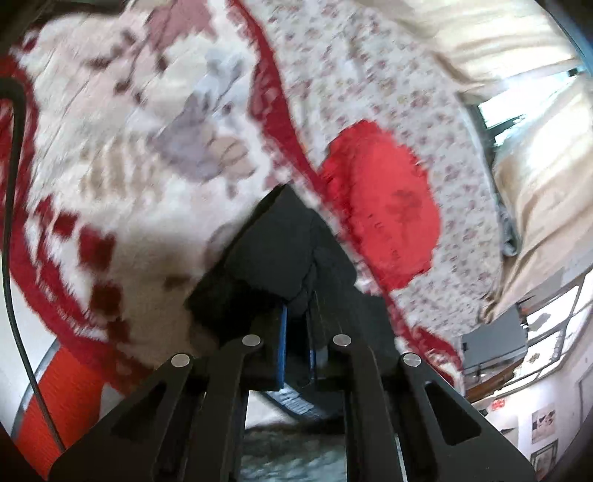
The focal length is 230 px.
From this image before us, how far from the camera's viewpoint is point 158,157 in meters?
0.168

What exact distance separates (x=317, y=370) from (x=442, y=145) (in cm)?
75.9

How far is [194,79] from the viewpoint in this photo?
7.39 inches

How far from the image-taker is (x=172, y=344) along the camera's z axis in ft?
0.447

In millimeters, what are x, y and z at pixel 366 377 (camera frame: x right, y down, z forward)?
(22, 40, 57)

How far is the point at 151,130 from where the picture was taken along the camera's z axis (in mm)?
164

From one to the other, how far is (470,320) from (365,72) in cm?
117.1

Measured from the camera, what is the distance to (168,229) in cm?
15.4

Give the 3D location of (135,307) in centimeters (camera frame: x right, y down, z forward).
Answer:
(-10.9, 4.4, 12.5)

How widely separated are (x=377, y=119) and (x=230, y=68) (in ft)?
1.563

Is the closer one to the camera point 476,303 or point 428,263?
point 428,263

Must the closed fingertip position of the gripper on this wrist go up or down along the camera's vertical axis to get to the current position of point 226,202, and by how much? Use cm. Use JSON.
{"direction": "up", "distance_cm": 7.2}

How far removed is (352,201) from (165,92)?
38.6cm

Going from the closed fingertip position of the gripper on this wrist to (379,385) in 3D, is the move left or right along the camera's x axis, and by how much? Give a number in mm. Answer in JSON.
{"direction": "right", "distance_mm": 25}

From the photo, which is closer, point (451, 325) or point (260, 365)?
point (260, 365)

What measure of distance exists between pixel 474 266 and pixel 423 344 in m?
0.397

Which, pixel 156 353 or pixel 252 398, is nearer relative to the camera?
pixel 156 353

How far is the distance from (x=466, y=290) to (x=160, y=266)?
112.4 centimetres

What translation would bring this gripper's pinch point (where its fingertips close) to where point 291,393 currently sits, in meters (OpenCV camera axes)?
(-0.001, 0.083, 0.021)

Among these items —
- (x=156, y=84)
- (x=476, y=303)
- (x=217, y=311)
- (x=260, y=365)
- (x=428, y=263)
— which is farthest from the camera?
(x=476, y=303)

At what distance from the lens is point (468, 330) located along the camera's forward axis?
2.939 feet

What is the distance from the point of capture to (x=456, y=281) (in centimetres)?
78.8

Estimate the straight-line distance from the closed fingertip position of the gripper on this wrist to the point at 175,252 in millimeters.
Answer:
94

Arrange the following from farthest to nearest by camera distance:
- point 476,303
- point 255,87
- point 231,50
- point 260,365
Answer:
point 476,303, point 255,87, point 231,50, point 260,365

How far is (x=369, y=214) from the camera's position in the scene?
0.453 metres

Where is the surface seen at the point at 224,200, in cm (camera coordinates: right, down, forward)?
(-6.4, -4.0, 20.3)

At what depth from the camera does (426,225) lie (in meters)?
0.532
